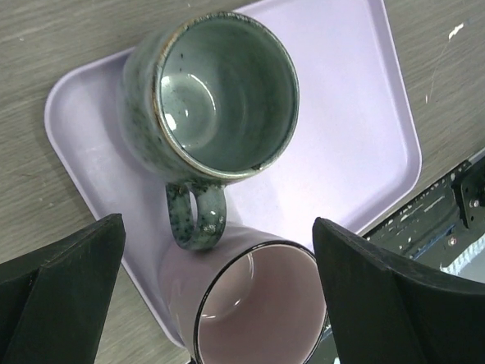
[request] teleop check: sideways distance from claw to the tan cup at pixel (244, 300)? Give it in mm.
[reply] 20 mm to the right
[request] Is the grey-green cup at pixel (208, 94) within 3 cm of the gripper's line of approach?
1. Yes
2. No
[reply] 1
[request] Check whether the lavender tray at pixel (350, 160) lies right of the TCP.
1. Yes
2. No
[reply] 1
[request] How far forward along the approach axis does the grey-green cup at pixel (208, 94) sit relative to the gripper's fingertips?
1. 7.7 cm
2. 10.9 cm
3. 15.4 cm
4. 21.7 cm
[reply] 2
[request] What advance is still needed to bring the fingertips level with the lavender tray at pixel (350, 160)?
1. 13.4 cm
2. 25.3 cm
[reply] 1
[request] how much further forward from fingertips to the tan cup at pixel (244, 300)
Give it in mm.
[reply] 9 mm
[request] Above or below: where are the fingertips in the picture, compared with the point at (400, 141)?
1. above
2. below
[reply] 2
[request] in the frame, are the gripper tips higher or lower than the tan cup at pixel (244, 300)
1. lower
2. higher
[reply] 2
